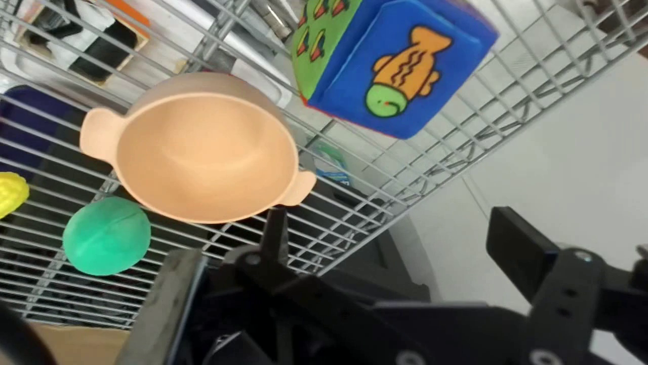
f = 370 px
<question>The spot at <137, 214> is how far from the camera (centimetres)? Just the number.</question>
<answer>32.6</answer>
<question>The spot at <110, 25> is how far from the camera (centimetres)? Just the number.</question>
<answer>24.5</answer>
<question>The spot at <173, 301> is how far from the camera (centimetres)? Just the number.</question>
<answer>9.6</answer>
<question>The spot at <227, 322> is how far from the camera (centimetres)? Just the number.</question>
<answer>11.4</answer>
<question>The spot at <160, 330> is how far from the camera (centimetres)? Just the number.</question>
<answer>8.7</answer>
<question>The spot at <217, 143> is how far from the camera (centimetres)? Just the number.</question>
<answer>28.1</answer>
